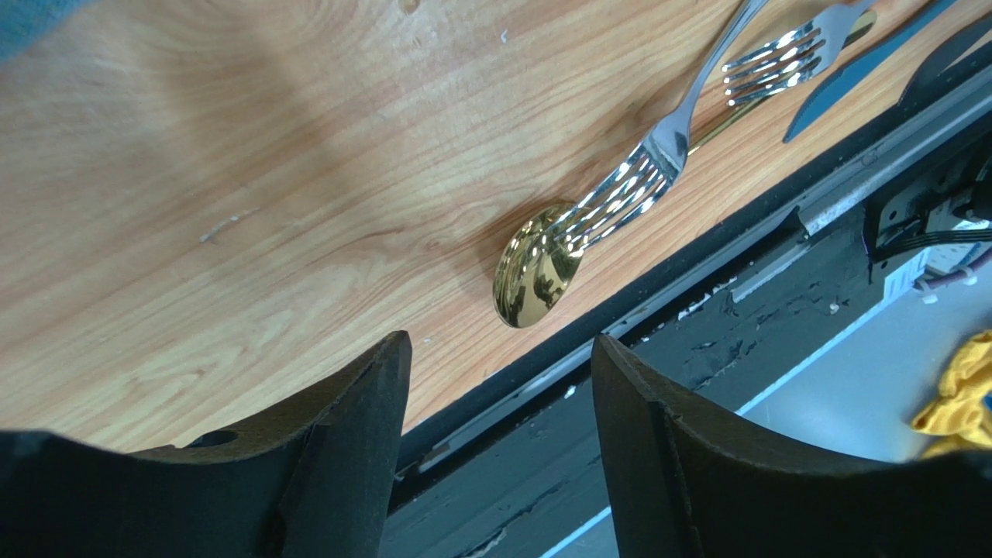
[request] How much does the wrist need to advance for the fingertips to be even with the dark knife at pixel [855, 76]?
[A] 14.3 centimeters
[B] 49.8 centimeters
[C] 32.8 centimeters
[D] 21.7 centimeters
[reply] A
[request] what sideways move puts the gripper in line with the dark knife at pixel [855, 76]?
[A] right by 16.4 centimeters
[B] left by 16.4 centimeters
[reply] A
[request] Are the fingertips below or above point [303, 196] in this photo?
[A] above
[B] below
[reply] B
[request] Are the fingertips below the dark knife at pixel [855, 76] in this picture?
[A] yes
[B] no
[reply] A
